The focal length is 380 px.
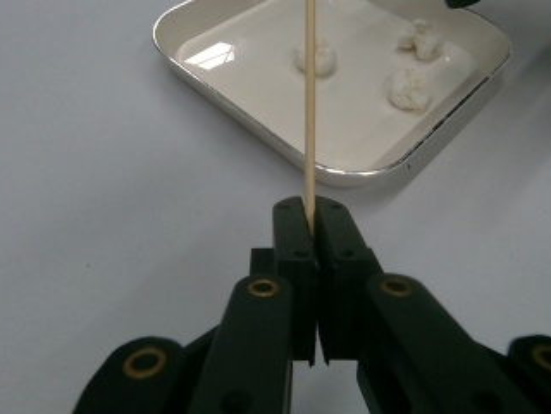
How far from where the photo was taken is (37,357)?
123 millimetres

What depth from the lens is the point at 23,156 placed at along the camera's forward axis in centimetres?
16.8

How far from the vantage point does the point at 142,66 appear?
204mm

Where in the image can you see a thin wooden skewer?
(309,130)

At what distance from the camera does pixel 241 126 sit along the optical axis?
7.19 inches

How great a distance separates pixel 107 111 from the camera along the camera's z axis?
0.607 feet

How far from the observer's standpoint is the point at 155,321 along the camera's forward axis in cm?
13.1

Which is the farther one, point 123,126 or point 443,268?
point 123,126

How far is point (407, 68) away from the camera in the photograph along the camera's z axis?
210mm

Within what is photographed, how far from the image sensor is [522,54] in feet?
0.738

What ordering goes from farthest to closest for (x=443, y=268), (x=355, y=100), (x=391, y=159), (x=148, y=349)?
(x=355, y=100) → (x=391, y=159) → (x=443, y=268) → (x=148, y=349)

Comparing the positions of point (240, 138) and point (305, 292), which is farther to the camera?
point (240, 138)

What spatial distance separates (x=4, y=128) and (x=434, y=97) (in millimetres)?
217

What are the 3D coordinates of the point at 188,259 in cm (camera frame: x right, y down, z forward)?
(-3.4, 2.0, 14.4)

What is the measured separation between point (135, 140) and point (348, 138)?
101 mm

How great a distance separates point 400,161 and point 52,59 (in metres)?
0.194

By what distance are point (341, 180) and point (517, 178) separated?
88mm

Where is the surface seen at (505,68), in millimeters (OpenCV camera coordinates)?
(133, -80, 218)
